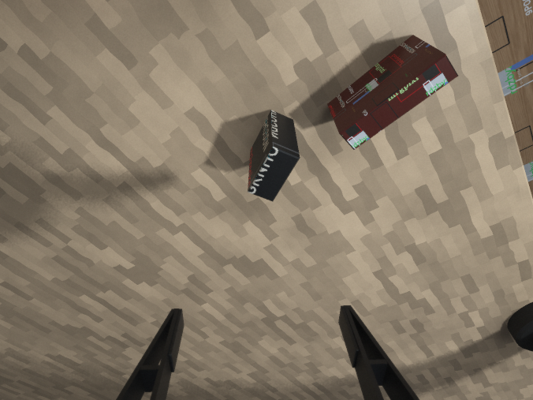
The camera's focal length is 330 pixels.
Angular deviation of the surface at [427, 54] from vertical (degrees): 0 deg
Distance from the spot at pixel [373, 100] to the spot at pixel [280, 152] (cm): 6.4cm
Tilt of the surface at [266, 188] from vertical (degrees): 90 deg
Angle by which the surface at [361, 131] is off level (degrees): 0 deg
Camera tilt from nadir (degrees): 38 deg
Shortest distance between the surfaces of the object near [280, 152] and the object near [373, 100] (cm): 2.7cm
